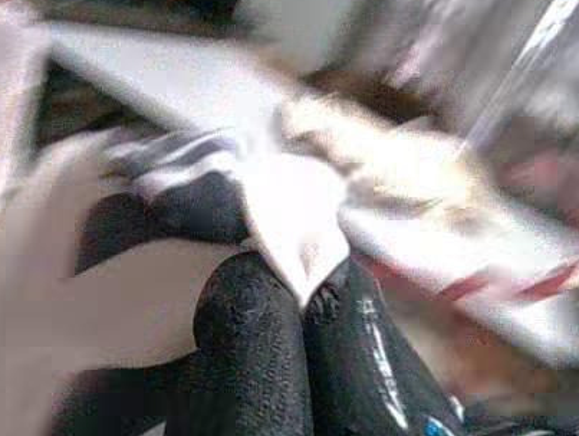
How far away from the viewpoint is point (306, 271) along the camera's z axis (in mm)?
82

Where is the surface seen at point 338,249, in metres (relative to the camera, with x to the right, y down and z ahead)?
(0.007, 0.005, 0.087)

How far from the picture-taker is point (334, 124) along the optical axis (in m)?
1.003

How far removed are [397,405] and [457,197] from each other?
0.923 metres

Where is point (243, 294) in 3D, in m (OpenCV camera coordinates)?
(-0.006, 0.010, 0.073)

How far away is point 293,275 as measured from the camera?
81 millimetres

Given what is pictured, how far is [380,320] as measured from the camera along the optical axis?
0.073 meters

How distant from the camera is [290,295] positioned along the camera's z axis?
77mm

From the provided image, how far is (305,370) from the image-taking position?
67mm

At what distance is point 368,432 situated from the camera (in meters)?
0.059

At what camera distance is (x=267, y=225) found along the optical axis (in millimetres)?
88

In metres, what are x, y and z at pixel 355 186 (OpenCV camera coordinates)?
(0.096, -0.046, 0.873)

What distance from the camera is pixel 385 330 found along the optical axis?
7.1 centimetres
